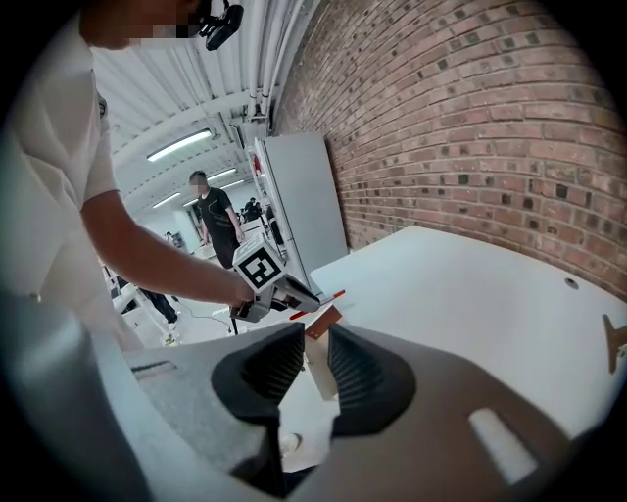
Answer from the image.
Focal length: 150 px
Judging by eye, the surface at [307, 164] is 1.13 metres from the camera.
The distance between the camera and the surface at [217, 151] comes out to 3.44 metres.
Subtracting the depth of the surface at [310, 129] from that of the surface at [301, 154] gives -0.28 metres.
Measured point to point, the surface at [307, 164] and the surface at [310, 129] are 0.65 metres apart.
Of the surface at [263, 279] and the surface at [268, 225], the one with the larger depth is the surface at [268, 225].
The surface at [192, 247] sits 4.13 metres from the camera.
